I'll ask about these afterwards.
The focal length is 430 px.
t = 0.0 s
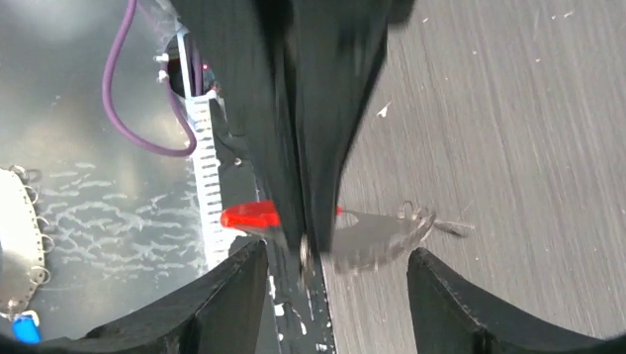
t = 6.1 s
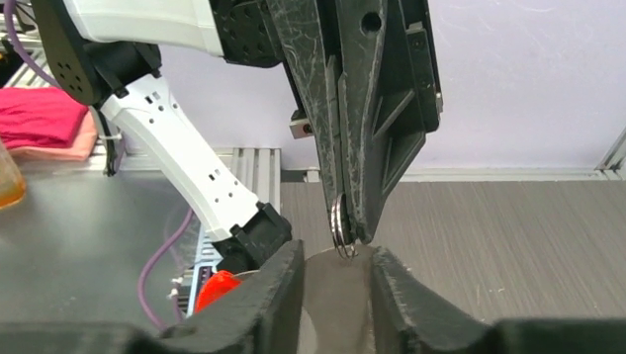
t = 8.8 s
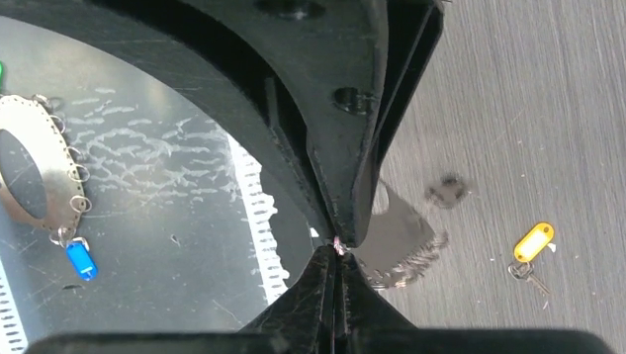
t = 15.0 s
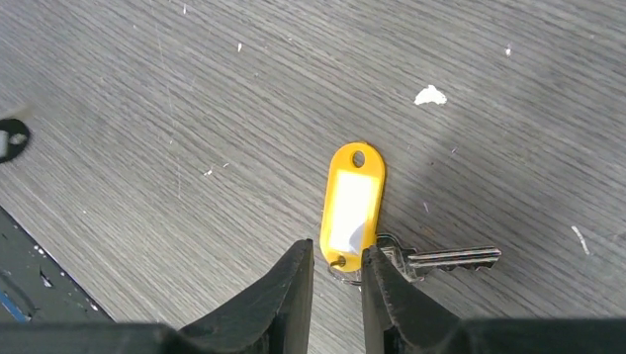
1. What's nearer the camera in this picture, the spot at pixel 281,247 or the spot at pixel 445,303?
spot at pixel 445,303
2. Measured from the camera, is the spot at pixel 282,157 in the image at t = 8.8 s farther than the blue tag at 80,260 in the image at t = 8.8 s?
no
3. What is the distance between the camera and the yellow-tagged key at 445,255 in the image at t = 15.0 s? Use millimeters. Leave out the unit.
142
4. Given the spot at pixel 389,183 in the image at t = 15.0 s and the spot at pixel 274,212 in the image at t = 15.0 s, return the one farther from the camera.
spot at pixel 274,212 in the image at t = 15.0 s
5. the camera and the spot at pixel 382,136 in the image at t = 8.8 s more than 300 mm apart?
no
